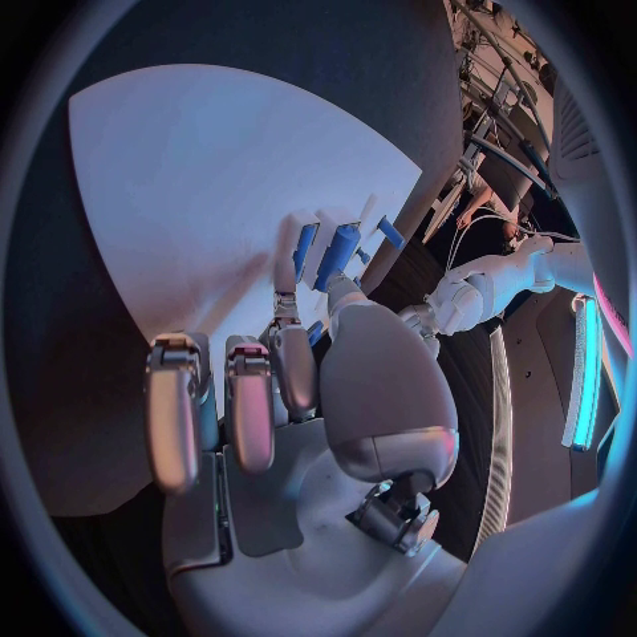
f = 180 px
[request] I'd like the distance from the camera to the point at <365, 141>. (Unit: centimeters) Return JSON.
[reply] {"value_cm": 11.9}
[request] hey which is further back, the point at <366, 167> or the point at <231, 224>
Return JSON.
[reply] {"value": "point at <366, 167>"}
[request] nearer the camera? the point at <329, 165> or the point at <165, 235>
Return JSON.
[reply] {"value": "point at <165, 235>"}
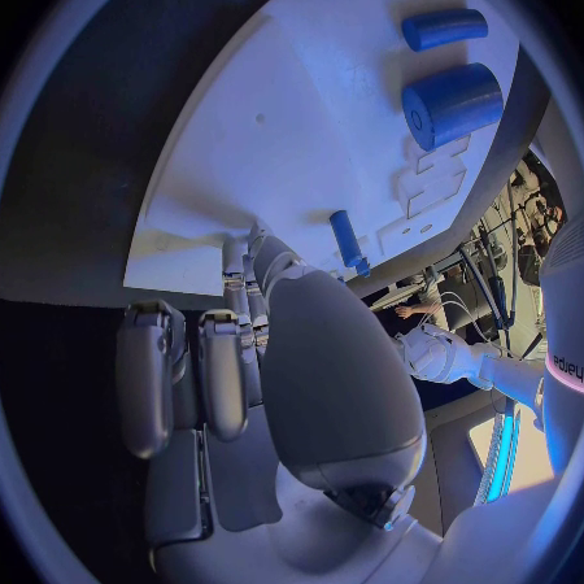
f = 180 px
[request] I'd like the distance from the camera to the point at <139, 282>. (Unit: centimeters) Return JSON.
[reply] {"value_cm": 15.6}
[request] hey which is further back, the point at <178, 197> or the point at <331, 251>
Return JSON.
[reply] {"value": "point at <331, 251>"}
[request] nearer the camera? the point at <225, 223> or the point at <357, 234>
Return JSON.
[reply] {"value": "point at <225, 223>"}
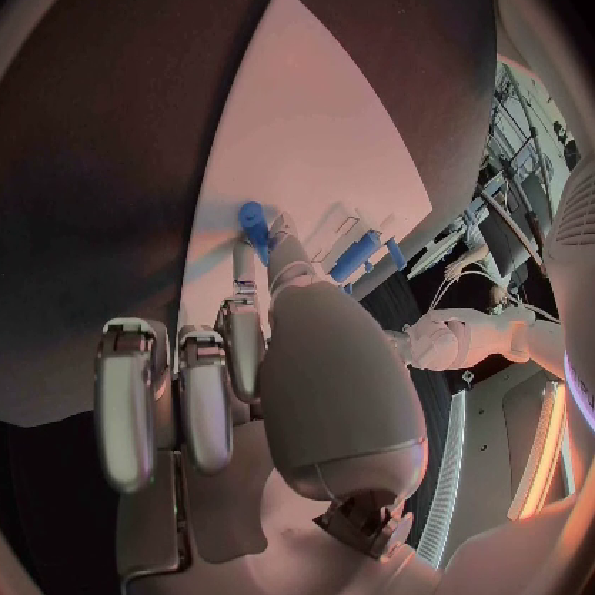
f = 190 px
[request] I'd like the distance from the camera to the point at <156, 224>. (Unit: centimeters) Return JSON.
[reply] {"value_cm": 8.6}
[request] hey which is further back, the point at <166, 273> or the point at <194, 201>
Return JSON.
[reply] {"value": "point at <166, 273>"}
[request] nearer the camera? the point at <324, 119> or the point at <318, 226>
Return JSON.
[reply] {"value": "point at <324, 119>"}
